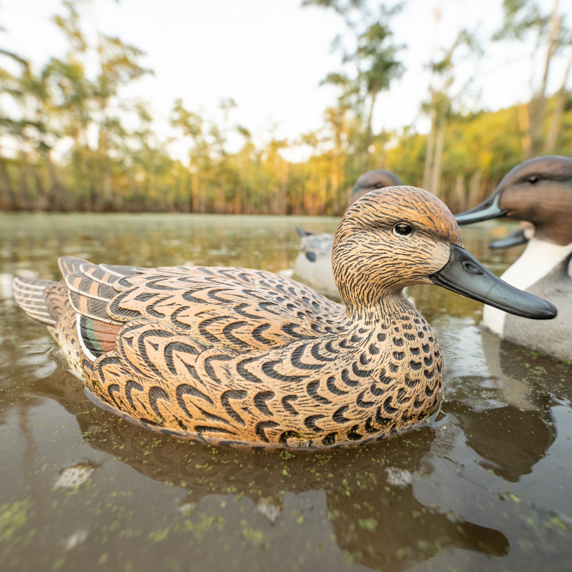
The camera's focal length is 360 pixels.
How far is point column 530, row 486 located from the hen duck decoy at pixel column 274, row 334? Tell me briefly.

Approximately 18.9 cm.

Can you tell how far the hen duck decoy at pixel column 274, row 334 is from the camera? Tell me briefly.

Close to 25.4 cm.

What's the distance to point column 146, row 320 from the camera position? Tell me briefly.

It's roughly 26.7 cm from the lens.

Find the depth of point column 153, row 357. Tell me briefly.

Somewhere near 25.4 cm.

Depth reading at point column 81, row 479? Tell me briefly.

About 23.6 cm from the camera.

